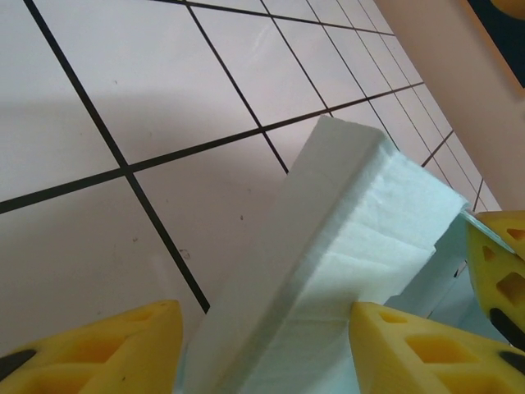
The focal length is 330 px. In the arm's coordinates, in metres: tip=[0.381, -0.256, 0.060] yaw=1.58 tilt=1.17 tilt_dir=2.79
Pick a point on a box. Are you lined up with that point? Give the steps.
Box: at (353, 213)
Where the gripper would land, going straight down: (265, 317)
Error right in the picture ≈ -0.004 m
Error up in the picture ≈ 0.016 m
Picture right, in the arm's axes = (cos(yaw), sin(yaw)) = (cos(1.58), sin(1.58)) = (-0.009, 1.000)
Picture up, in the arm's axes = (-sin(yaw), cos(yaw)) = (-1.000, -0.009)
Move = error right × picture right + error up × picture up = -0.004 × (-0.009, 1.000) + 0.016 × (-1.000, -0.009) = (-0.016, -0.004) m
Target = tip + move = (0.381, -0.256) + (-0.016, -0.004) = (0.365, -0.260) m
Distance to move = √((-0.016)² + (-0.004)²) = 0.016 m
Lined up (within 0.02 m)? 0.016 < 0.02, so yes
